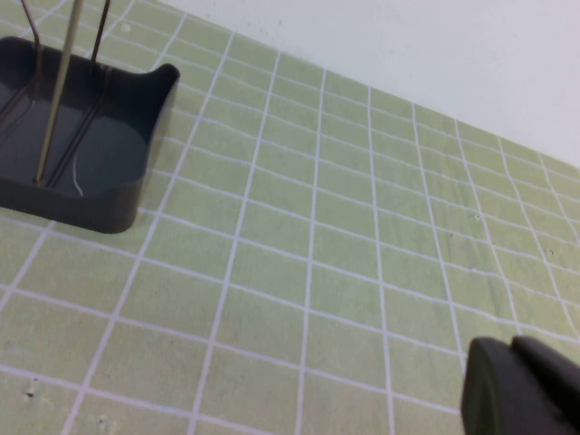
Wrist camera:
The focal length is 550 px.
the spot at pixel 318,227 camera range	36.7 centimeters
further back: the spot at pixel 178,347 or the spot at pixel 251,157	the spot at pixel 251,157
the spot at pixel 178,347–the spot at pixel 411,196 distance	24.4 centimeters
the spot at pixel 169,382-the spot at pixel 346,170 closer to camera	the spot at pixel 169,382
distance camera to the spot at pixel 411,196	43.7 centimeters
